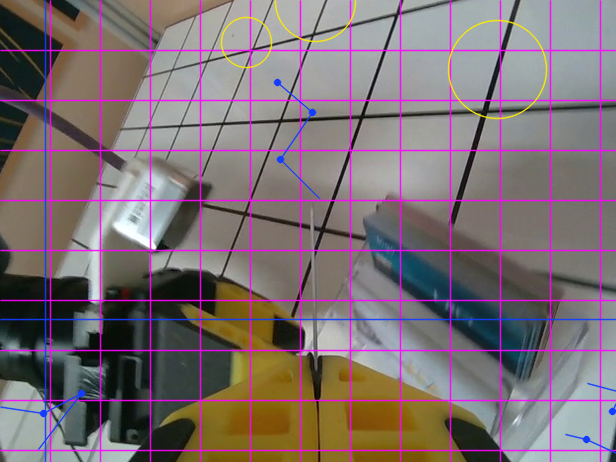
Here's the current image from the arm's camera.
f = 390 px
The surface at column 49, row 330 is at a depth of 0.190 metres.
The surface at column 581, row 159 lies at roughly 0.210 metres from the camera.
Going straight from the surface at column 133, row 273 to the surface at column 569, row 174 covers 0.243 metres.
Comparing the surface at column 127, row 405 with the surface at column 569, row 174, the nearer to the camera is the surface at column 127, row 405.
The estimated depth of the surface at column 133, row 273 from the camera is 0.209 metres.
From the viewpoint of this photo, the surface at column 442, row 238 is 0.159 metres away.
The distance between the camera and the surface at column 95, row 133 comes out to 0.700 metres.
